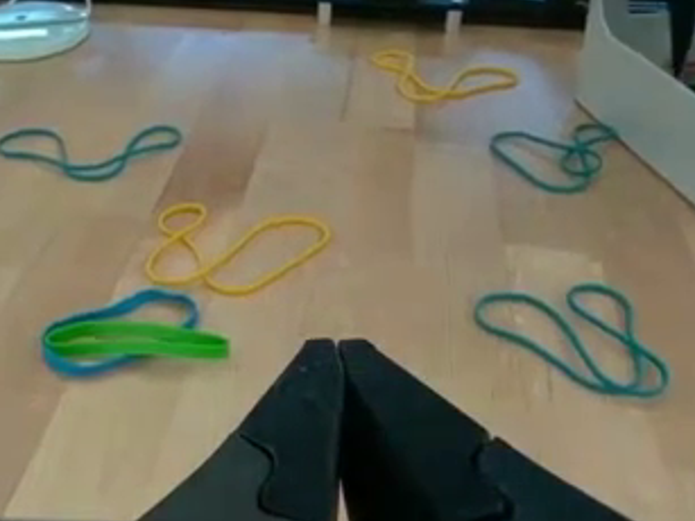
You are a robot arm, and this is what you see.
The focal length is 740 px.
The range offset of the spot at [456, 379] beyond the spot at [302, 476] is 251 millimetres.
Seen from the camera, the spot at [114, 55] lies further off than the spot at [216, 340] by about 239 millimetres.
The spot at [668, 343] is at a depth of 345 millimetres.
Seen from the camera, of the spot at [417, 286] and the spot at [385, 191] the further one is the spot at [385, 191].
